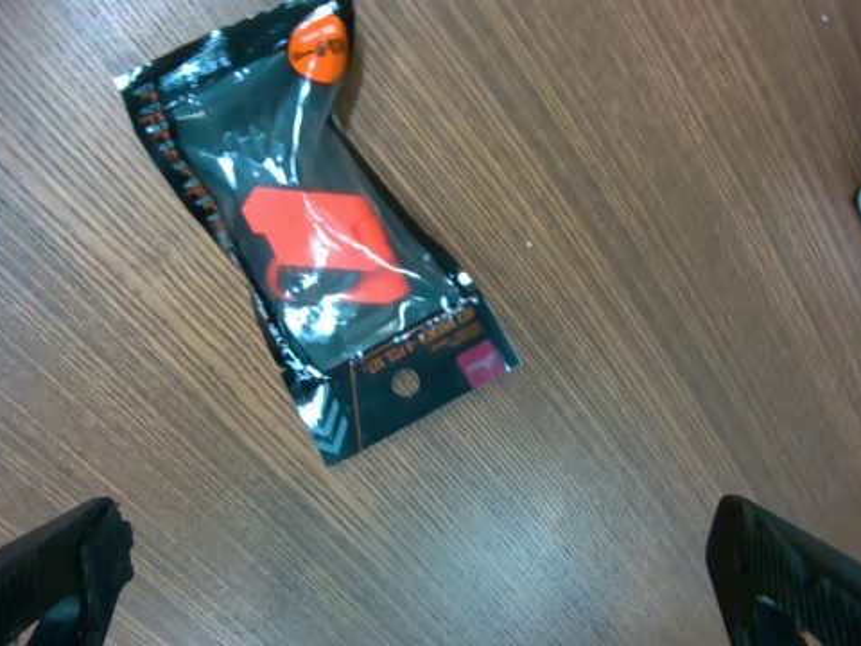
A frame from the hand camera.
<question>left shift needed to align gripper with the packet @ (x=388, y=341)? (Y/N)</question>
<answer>Y.</answer>
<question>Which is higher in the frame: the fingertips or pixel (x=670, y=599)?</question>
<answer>The fingertips.</answer>
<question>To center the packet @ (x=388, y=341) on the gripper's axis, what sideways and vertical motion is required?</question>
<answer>0.010 m to the left, then 0.024 m down.</answer>
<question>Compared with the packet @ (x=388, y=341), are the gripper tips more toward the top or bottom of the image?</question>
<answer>Bottom.</answer>
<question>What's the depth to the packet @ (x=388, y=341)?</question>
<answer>Roughly 0.205 m.</answer>
